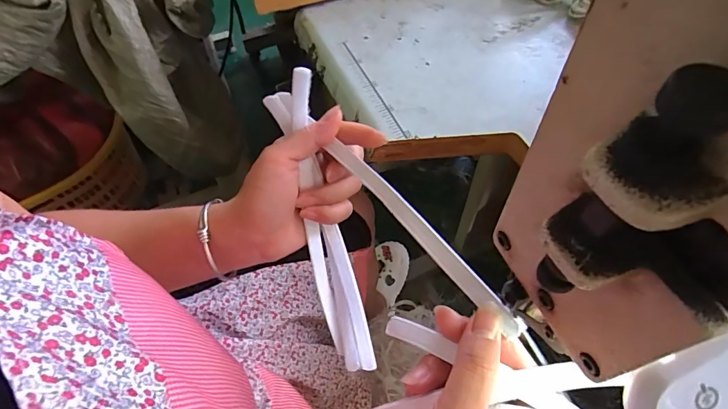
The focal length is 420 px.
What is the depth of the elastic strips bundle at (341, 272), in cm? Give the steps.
Opposite edges: (293, 68), (360, 370)
Actual size: about 24.3 cm
Apparent size = sqrt((360 - 293)^2 + (370 - 68)^2) = 309 px
Depth = focal length * actual size / apparent size = 420 * 24.3 / 309 = 33.0 cm
